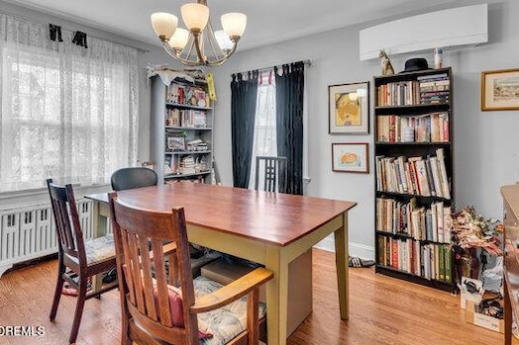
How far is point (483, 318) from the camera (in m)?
2.008
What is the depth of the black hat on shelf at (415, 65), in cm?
267.8
